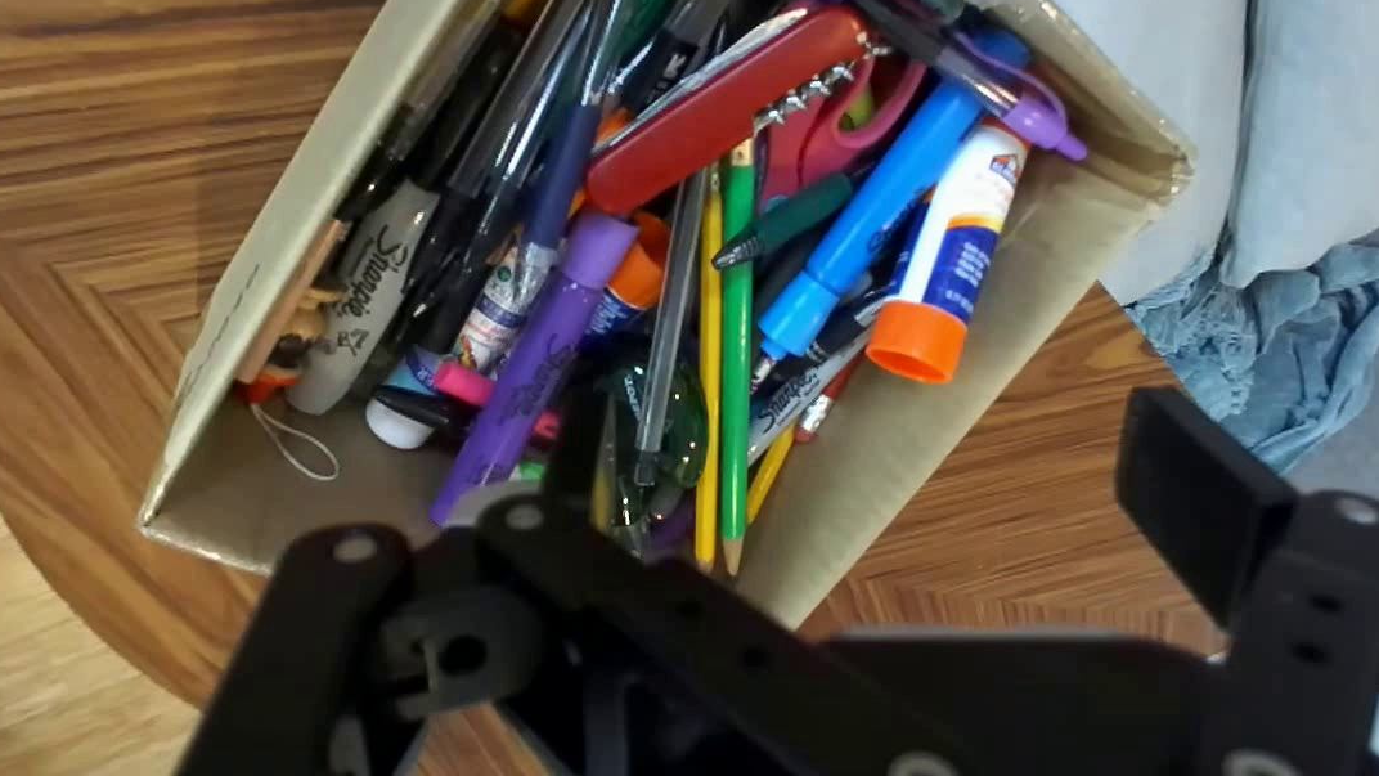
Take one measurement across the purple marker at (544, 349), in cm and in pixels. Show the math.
Real size ~ 9.5 cm
Edges: (472, 488), (614, 217)
Size in pixels = sqrt((614 - 472)**2 + (488 - 217)**2) = 306 px
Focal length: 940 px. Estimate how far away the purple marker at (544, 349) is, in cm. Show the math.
Distance = focal length * real size / size in pixels = 940 * 9.5 / 306 = 29.2 cm
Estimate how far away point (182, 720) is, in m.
1.546
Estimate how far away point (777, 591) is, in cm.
32.8
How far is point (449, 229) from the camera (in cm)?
24.8
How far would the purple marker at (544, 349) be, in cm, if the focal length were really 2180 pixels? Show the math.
Distance = focal length * real size / size in pixels = 2180 * 9.5 / 306 = 67.7 cm
